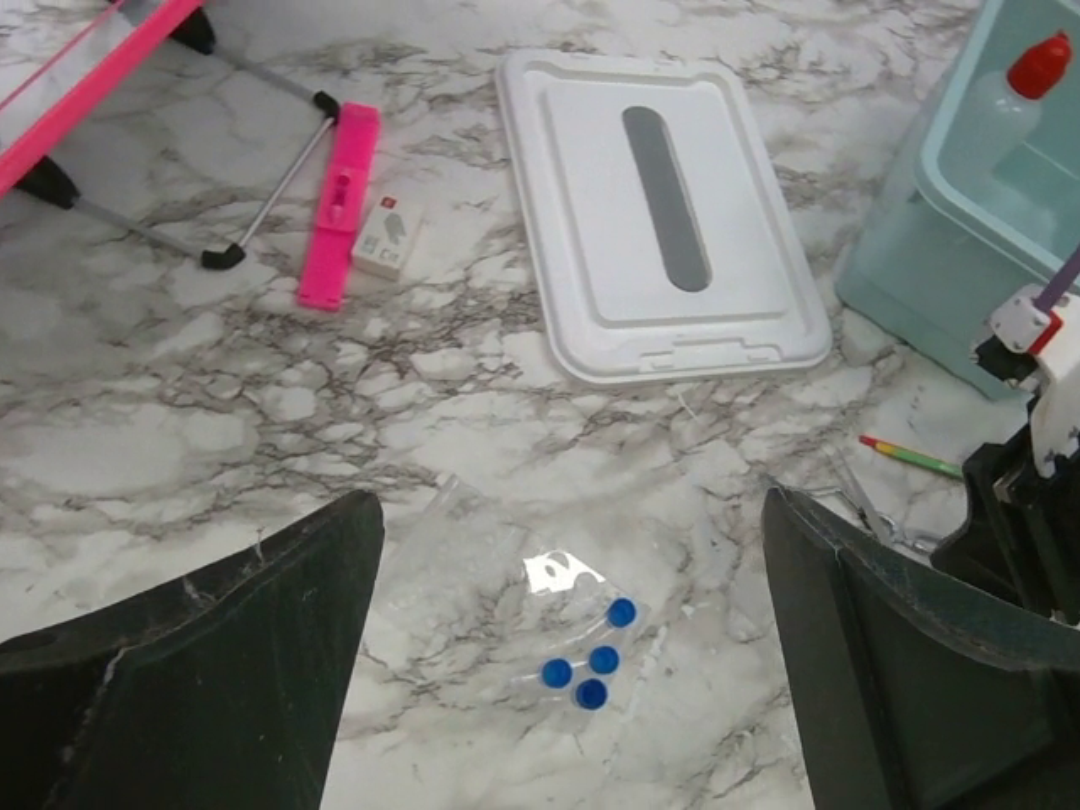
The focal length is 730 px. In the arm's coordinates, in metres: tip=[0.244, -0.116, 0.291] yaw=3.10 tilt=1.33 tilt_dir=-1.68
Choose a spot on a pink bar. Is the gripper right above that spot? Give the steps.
Pink bar: pixel (358, 127)
Going straight down, the gripper lands at: (456, 668)
Offset right in the image ≈ -0.097 m
Offset up in the image ≈ 0.345 m
Image right, in the arm's axes = (cos(yaw), sin(yaw)) = (cos(3.10), sin(3.10)) = (-0.999, 0.042)
Image up, in the arm's axes = (-sin(yaw), cos(yaw)) = (-0.042, -0.999)
Move = offset right · image right + offset up · image up = -0.097 · (-0.999, 0.042) + 0.345 · (-0.042, -0.999) = (0.082, -0.349) m
Target = tip + move = (0.244, -0.116) + (0.082, -0.349) = (0.326, -0.465) m
Distance to move = √(0.082² + (-0.349)²) = 0.359 m
Lined up (within 0.02 m)? 0.359 ≥ 0.02, so no
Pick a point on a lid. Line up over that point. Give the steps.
Lid: pixel (680, 296)
Going straight down, the gripper lands at: (456, 668)
Offset right in the image ≈ 0.132 m
Offset up in the image ≈ 0.249 m
Image right, in the arm's axes = (cos(yaw), sin(yaw)) = (cos(3.10), sin(3.10)) = (-0.999, 0.042)
Image up, in the arm's axes = (-sin(yaw), cos(yaw)) = (-0.042, -0.999)
Move = offset right · image right + offset up · image up = 0.132 · (-0.999, 0.042) + 0.249 · (-0.042, -0.999) = (-0.142, -0.243) m
Target = tip + move = (0.244, -0.116) + (-0.142, -0.243) = (0.102, -0.359) m
Distance to move = √((-0.142)² + (-0.243)²) = 0.281 m
Lined up already (within 0.02 m)? 0.281 ≥ 0.02, so no
